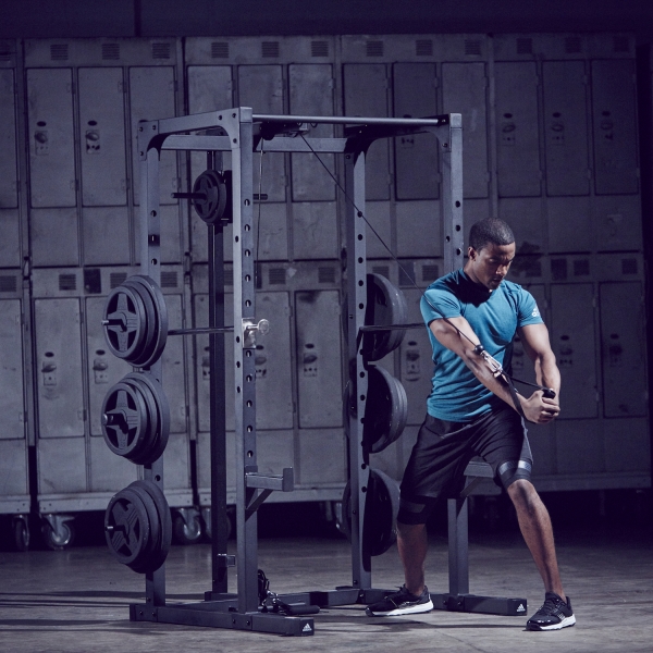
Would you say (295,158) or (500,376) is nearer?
(500,376)

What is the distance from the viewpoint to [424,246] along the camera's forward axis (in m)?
15.1

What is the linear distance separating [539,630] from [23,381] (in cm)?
655

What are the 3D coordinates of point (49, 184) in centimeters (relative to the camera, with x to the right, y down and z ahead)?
(-187, -96, 1468)

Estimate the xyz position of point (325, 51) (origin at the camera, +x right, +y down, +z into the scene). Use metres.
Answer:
(0.00, -1.90, 15.01)

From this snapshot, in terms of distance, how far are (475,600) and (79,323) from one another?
5.63 metres

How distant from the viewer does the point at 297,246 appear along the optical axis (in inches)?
590

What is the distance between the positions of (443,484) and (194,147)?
6.86 feet

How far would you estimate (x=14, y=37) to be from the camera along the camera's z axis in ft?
49.7

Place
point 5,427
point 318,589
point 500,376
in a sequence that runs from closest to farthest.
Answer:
point 500,376
point 318,589
point 5,427

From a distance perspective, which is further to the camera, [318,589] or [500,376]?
[318,589]

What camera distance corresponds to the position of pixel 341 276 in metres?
15.0

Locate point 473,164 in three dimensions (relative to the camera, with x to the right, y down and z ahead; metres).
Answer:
(1.03, -1.13, 15.19)

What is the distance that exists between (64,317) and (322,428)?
1.94 meters

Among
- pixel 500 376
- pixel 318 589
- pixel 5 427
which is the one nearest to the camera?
pixel 500 376

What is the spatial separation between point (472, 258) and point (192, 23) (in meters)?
6.84

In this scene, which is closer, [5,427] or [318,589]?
[318,589]

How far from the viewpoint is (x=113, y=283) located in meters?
14.8

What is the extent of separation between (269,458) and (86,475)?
1258mm

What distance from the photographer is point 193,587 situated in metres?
11.7

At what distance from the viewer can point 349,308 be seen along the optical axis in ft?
33.9

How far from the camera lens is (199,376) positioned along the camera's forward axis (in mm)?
14901

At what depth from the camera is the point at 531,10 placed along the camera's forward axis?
15.9 metres
